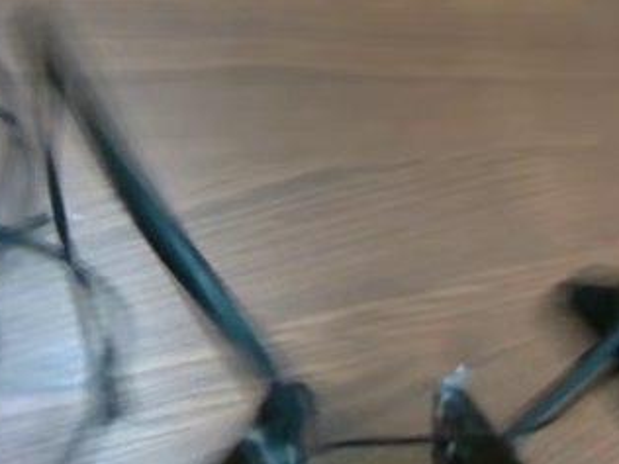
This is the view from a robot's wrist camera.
Quick one: depth of pixel [418, 12]? Roughly is fine. Answer: 0.66 meters
distance pixel [418, 12] and pixel [106, 306]
Roughly is fine. Answer: 0.44 meters
How far is pixel [333, 10] from where the picture was taken? Roughly is fine. Answer: 0.61 meters
How far apart are pixel [512, 46] and pixel [341, 351] in real space, point to point? Roughly is fine. Answer: 0.43 meters
